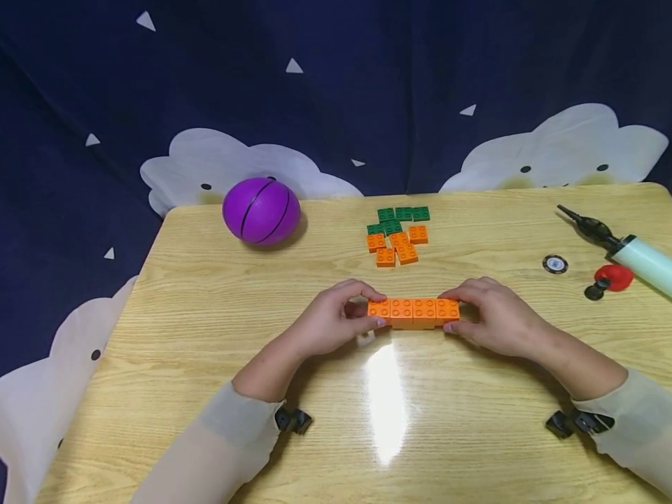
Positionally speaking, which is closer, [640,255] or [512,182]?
[640,255]

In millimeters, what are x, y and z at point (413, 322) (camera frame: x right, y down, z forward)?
(111, 113, 475)

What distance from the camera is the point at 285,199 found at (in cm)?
57.7

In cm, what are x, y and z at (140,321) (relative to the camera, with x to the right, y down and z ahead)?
(-33.2, 13.1, 61.4)

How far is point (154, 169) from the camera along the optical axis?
663mm

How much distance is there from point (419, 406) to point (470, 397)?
7.2cm

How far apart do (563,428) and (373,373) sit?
0.244 metres

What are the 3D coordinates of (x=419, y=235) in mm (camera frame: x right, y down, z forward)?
(148, -32, 581)

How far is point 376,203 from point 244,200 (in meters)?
0.247

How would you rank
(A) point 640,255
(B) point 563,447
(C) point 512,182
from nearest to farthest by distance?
1. (B) point 563,447
2. (A) point 640,255
3. (C) point 512,182

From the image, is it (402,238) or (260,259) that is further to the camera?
(260,259)

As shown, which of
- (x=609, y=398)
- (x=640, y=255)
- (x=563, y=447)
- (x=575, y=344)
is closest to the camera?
(x=609, y=398)

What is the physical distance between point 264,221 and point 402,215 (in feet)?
0.819

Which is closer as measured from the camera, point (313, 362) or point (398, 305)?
point (398, 305)

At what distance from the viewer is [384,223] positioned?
0.619 meters

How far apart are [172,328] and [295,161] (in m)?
0.380

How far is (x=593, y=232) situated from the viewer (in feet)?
1.698

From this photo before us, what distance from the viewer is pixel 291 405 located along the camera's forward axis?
47.8 cm

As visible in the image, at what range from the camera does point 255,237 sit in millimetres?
581

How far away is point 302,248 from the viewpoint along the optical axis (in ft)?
2.103

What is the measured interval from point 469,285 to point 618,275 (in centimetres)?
24.0

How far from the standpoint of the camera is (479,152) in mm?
564

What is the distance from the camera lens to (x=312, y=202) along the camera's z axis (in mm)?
694
